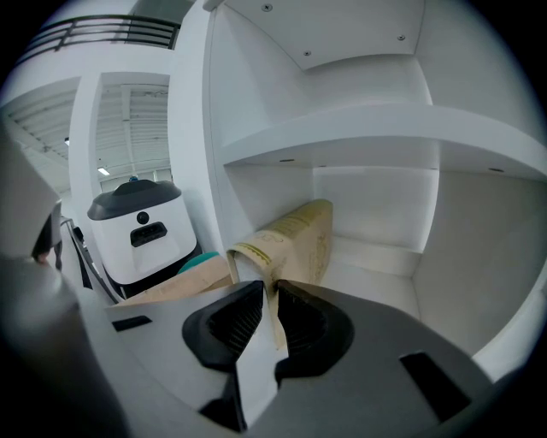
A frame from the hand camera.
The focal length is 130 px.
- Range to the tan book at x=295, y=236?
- The camera's distance to the tan book at x=295, y=236 comes out to 127 millimeters.
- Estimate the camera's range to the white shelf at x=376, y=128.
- Looking through the camera, the white shelf at x=376, y=128 is about 38 millimeters away.
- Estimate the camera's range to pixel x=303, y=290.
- Pixel x=303, y=290 is at a depth of 84 millimeters.
